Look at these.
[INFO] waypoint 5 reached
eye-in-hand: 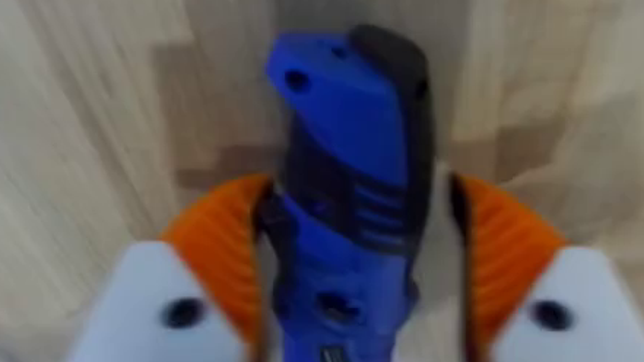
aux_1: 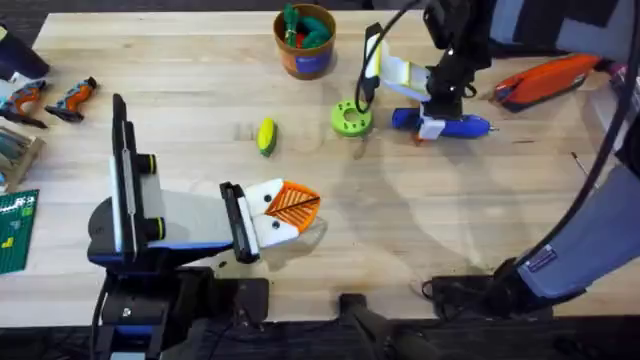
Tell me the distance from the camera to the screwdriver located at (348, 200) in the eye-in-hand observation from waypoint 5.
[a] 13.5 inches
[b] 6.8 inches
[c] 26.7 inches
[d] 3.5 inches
[b]
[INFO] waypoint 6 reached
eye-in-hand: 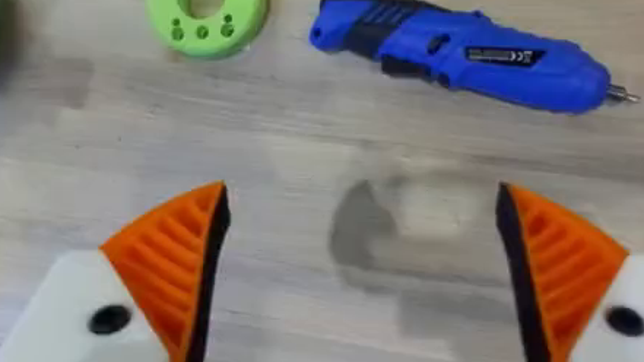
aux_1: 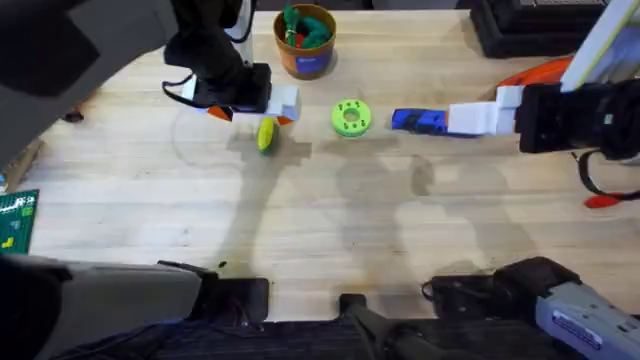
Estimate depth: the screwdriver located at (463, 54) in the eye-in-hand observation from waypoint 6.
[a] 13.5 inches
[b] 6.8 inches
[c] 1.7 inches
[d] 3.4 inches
[a]
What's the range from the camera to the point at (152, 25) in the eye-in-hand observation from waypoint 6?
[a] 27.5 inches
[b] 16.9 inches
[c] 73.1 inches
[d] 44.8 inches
[b]
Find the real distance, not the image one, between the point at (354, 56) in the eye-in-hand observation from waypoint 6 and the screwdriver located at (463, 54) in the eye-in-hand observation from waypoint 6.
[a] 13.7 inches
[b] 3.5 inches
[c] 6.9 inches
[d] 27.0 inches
[b]
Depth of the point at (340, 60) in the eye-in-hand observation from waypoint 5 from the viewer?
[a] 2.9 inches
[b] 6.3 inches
[b]
